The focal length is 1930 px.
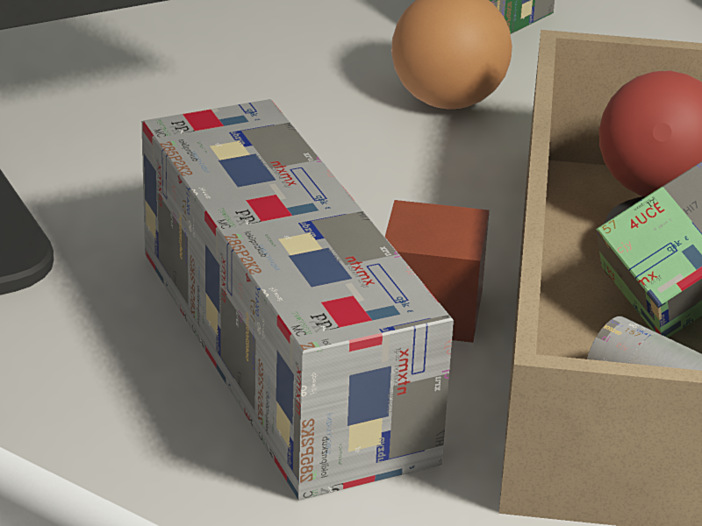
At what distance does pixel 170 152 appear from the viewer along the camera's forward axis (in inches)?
34.45

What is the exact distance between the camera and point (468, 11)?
1.040m

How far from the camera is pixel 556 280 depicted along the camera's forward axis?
3.051 feet

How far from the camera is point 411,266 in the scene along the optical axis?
871 mm

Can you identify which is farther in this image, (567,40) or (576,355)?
(567,40)

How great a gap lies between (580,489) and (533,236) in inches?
4.55

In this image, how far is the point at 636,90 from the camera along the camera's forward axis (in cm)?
93.3

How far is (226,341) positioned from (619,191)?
263 millimetres

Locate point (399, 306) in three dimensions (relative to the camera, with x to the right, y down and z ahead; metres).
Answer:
(0.020, 0.017, 0.776)

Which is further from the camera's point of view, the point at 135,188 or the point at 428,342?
the point at 135,188

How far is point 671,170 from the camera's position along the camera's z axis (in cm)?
92.6

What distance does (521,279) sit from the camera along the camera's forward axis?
2.616 ft

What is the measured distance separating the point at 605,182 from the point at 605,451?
275 millimetres

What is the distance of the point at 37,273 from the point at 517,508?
0.268 metres

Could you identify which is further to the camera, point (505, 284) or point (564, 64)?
point (564, 64)

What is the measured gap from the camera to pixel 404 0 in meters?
1.197

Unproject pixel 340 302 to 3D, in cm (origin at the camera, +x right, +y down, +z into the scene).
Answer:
(-0.4, 1.6, 77.7)
